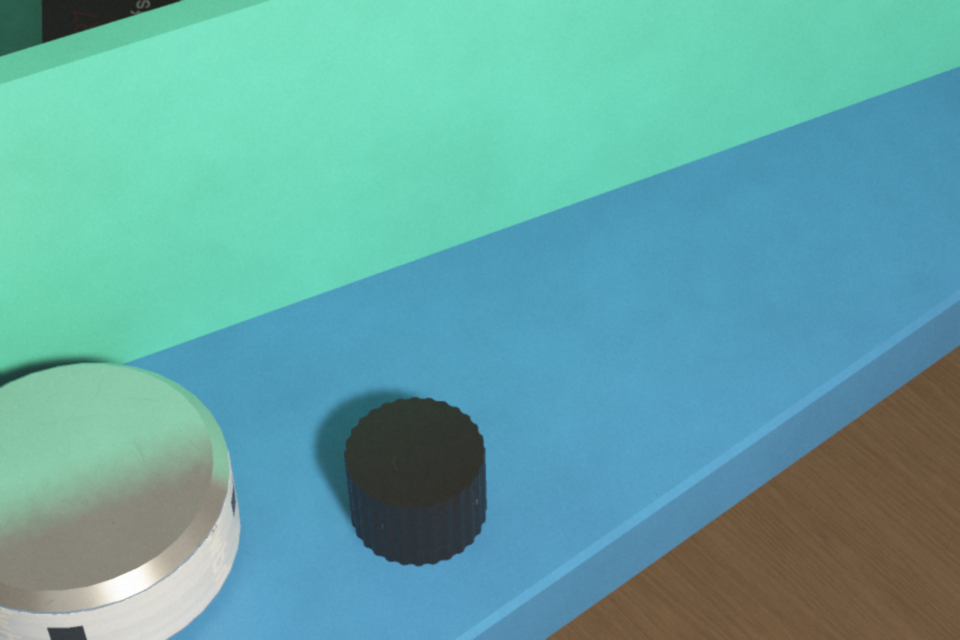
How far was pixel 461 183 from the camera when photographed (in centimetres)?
63.4

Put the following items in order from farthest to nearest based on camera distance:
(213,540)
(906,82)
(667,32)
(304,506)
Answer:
(906,82) → (667,32) → (304,506) → (213,540)

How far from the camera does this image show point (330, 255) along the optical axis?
0.630 metres

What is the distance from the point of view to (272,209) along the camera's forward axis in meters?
0.605

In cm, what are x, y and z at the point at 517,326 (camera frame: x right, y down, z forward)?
(1.2, 0.2, 62.9)

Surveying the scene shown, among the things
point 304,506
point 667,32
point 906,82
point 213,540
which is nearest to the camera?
point 213,540

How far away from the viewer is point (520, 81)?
61.4 centimetres

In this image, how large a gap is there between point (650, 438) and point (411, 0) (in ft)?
0.478

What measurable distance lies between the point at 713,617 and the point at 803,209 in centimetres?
95.1

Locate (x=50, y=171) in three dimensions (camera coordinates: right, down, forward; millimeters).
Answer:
(-118, -41, 557)

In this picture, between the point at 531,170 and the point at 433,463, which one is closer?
the point at 433,463

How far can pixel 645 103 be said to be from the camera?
0.646 metres

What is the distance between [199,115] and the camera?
1.859ft

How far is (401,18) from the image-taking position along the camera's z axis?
575mm

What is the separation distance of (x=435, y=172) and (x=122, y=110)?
11.1cm

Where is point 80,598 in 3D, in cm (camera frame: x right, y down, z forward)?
(-10.4, 7.2, 52.6)

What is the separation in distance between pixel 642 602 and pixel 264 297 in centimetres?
99.7

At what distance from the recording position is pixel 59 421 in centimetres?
56.3

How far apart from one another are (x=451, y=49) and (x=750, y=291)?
12.5cm

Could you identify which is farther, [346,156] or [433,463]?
[346,156]

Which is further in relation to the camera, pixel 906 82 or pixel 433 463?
pixel 906 82

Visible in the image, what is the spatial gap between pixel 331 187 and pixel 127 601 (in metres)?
0.146

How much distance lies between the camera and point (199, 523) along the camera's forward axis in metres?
0.540
